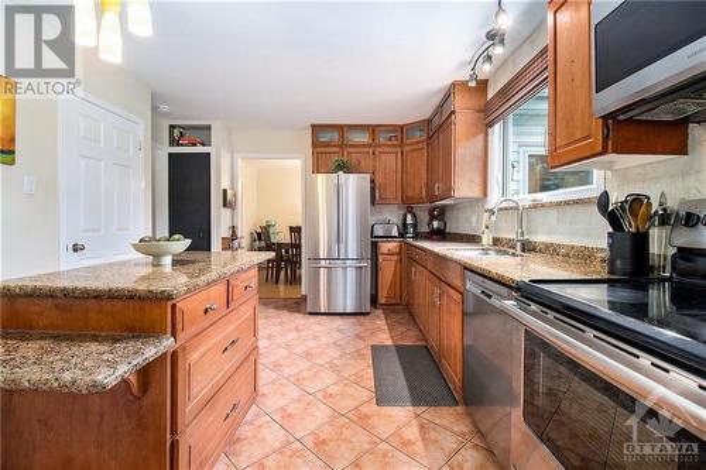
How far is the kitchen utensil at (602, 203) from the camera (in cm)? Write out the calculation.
Endpoints: (605, 190), (605, 220)
Real size ≈ 12.8 cm
Size in pixels = 220 - 190 = 30 px
Focal length ≈ 340 px
Distance from the camera = focal length · real size / size in pixels = 340 · 12.8 / 30 = 145.1 cm
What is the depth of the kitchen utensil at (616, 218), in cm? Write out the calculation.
Endpoints: (611, 208), (620, 231)
Real size ≈ 10.2 cm
Size in pixels = √((620 - 611)² + (231 - 208)²) = 25 px
Distance from the camera = focal length · real size / size in pixels = 340 · 10.2 / 25 = 138.7 cm
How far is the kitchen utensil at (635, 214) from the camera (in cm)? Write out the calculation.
Endpoints: (638, 196), (632, 231)
Real size ≈ 13.9 cm
Size in pixels = √((638 - 632)² + (231 - 196)²) = 36 px
Distance from the camera = focal length · real size / size in pixels = 340 · 13.9 / 36 = 131.3 cm
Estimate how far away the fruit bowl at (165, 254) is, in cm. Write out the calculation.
Endpoints: (131, 245), (191, 242)
Real size ≈ 28.1 cm
Size in pixels = √((191 - 131)² + (245 - 242)²) = 60 px
Distance from the camera = focal length · real size / size in pixels = 340 · 28.1 / 60 = 159.2 cm
